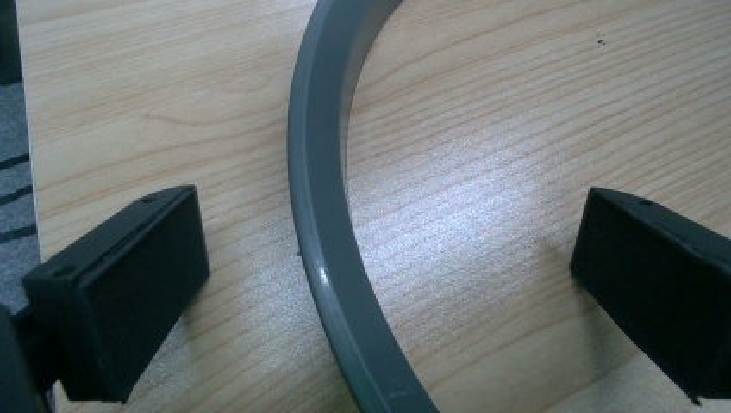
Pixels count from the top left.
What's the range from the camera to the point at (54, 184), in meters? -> 0.104 m
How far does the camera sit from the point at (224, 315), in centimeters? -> 9.1 cm
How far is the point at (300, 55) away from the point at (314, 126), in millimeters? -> 21 mm
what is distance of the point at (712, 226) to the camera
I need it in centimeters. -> 10.2 cm
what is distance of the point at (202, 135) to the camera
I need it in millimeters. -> 111 mm
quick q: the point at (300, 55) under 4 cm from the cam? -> no
